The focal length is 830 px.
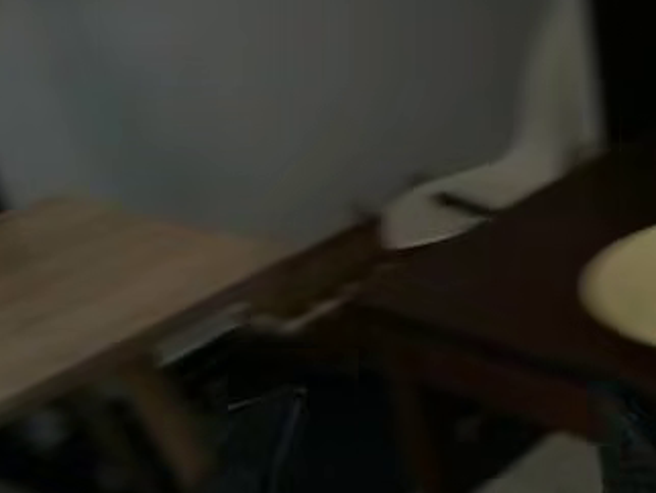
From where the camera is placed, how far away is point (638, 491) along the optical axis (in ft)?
0.280

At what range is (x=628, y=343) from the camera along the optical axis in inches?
17.71

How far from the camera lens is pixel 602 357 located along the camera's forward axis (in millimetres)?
443

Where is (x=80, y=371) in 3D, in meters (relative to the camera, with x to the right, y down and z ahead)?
(-0.177, 0.091, 0.591)

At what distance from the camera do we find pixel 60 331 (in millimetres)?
666

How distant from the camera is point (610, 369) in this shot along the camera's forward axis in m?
0.430

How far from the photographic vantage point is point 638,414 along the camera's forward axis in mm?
90

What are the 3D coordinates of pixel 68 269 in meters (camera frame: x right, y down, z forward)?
(-0.263, 0.025, 0.845)

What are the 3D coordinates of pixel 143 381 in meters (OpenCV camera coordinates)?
(-0.162, 0.121, 0.726)

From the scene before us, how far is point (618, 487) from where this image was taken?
9.2cm

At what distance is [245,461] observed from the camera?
0.085 metres

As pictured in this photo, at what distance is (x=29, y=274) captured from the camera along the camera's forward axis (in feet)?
2.867
